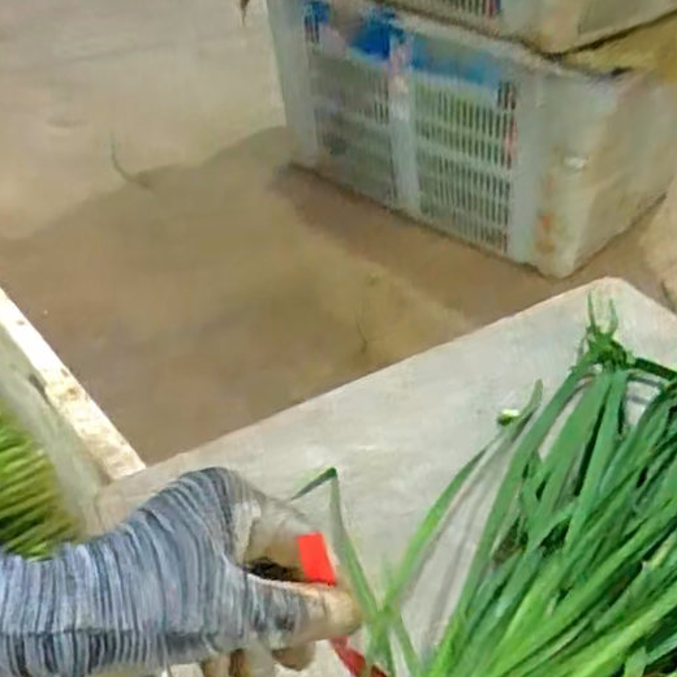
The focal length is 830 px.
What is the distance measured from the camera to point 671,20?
1.12m

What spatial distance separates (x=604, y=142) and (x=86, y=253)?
2.853 feet

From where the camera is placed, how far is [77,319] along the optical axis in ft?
4.57

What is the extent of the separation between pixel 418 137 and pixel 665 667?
1153mm

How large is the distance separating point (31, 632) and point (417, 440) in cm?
28.1

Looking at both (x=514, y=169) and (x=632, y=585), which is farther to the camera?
(x=514, y=169)

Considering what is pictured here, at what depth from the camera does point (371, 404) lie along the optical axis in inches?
21.65

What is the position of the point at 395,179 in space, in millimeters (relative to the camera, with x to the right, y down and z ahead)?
(99, -276, 1445)

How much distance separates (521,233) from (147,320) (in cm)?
62.5

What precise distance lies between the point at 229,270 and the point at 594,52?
0.70 m

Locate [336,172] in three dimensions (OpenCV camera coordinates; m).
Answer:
(-0.003, -0.310, 1.566)

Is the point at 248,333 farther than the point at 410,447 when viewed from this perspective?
Yes

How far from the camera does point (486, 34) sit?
3.659ft

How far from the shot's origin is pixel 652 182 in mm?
1406

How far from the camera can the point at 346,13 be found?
145.8 cm

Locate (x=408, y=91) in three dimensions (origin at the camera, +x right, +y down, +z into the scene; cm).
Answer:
(11.1, -39.0, 132.4)

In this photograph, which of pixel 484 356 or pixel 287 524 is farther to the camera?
pixel 484 356

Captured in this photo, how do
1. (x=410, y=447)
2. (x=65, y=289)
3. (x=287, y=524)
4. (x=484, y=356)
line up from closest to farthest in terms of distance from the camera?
(x=287, y=524)
(x=410, y=447)
(x=484, y=356)
(x=65, y=289)

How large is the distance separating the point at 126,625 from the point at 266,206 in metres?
1.31

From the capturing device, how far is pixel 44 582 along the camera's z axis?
0.30 m

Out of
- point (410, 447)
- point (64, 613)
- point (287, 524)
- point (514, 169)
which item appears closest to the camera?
point (64, 613)

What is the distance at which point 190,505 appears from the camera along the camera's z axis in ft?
1.07

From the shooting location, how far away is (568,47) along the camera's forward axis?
1.00 meters
